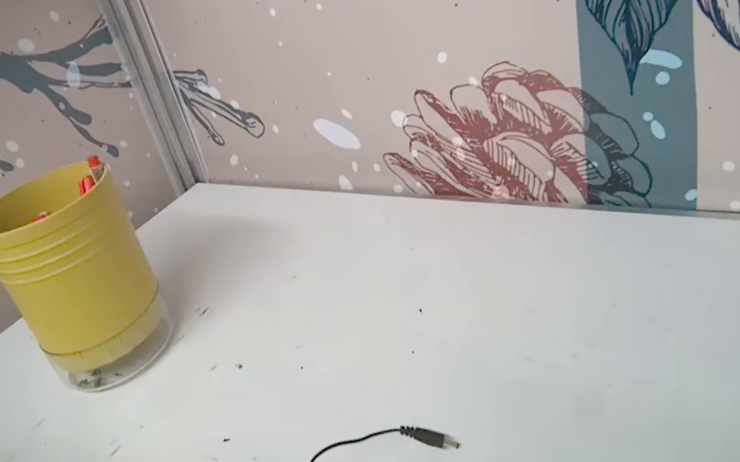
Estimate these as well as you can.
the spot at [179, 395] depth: 48.4 centimeters
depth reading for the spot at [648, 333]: 42.8 centimeters
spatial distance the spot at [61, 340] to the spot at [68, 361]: 2.1 centimeters
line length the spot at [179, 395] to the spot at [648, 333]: 34.3 centimeters
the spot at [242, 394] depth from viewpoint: 46.7 centimeters
